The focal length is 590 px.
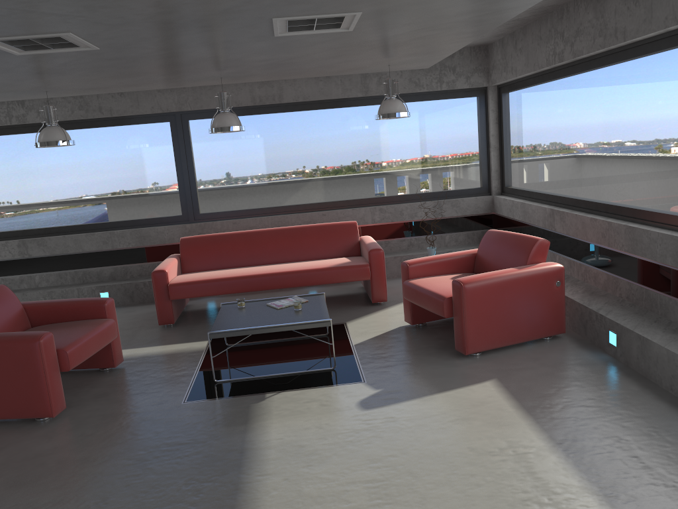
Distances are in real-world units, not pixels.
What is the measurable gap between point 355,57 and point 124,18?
271cm

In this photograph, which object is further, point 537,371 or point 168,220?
point 168,220

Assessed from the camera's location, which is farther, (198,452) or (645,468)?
(198,452)

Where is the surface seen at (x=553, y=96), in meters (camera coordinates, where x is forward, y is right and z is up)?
(6.53, 2.39, 1.76)

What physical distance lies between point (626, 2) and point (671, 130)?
1.09m

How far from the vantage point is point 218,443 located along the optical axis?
12.6 ft

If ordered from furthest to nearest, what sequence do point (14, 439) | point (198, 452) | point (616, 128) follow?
1. point (616, 128)
2. point (14, 439)
3. point (198, 452)

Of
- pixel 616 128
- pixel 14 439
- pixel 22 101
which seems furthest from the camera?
pixel 22 101

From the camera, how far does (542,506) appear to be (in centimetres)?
290

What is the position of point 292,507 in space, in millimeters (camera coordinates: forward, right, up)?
(3068, -240, -1320)

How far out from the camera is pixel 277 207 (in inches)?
321

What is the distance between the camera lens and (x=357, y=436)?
3.76 meters

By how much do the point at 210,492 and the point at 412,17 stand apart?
3.25m

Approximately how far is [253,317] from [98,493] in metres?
2.07

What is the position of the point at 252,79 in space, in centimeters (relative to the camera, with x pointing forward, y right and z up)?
(659, -97, 196)

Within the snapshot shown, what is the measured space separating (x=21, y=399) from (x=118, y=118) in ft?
14.8

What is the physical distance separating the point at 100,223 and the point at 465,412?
593 centimetres

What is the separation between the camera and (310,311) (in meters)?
5.19

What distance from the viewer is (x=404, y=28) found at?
436 centimetres

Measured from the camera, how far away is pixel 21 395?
4.31 m

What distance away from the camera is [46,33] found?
3.53 metres

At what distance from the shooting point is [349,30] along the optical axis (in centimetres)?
422

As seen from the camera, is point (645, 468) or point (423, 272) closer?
point (645, 468)
